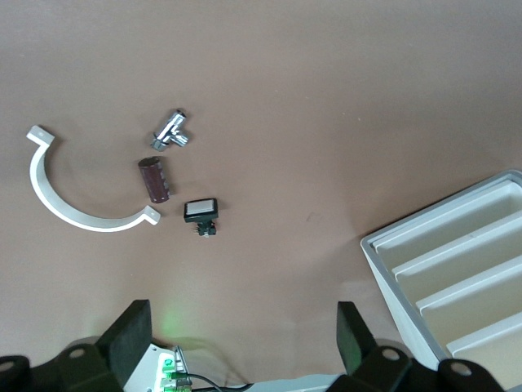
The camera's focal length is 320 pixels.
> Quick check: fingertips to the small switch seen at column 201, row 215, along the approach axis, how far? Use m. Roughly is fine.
0.31
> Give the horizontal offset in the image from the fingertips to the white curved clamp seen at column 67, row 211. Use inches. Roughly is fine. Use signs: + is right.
-11
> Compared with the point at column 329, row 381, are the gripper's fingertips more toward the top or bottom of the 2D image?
Top.
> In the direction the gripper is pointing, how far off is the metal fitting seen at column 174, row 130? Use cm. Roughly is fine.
26
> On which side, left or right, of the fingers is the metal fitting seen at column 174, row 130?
left
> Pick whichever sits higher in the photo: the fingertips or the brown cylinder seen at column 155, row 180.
The brown cylinder seen at column 155, row 180.
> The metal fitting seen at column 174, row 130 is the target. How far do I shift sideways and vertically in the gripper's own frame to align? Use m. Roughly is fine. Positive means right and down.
-0.11, -0.13
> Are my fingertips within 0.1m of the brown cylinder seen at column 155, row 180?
No.
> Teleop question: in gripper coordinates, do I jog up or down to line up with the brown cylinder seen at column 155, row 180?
up
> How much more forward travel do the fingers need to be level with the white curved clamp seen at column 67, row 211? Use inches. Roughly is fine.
12
